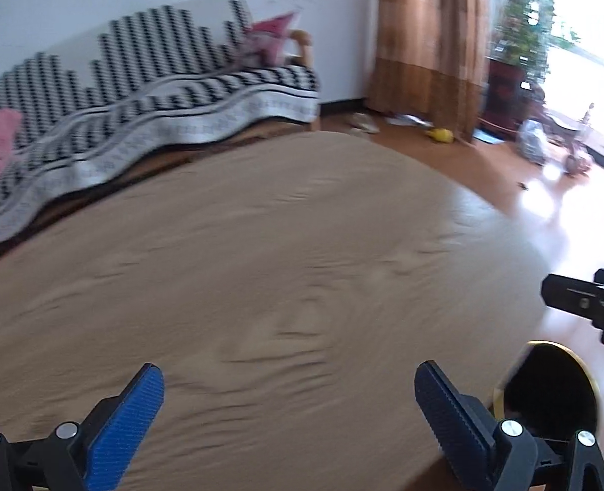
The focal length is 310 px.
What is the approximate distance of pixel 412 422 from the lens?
17.5cm

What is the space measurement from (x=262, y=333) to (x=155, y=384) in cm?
14.6

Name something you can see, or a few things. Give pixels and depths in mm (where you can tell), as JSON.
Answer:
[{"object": "round wooden table", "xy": [235, 252], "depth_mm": 319}, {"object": "black-and-white throw", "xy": [164, 102], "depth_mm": 905}, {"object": "plant", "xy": [522, 26]}]

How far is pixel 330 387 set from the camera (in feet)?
0.659

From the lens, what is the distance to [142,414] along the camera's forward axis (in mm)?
82

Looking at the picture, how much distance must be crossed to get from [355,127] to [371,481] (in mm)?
1974

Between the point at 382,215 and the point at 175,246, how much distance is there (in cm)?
24.4

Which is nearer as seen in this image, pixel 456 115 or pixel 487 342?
pixel 487 342

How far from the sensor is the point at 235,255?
0.314 m

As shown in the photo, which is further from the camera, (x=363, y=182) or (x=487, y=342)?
(x=363, y=182)

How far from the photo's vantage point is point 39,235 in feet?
1.287

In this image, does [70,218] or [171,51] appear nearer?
[70,218]

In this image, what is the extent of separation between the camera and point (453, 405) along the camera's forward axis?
0.246 feet

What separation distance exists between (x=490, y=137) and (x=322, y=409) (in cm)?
238.7

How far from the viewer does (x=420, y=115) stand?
1.995 metres

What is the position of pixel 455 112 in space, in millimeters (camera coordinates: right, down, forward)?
(972, -863, 1661)

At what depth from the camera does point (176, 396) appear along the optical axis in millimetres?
196

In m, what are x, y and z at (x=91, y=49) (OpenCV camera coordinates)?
(-0.963, -0.975, 0.992)
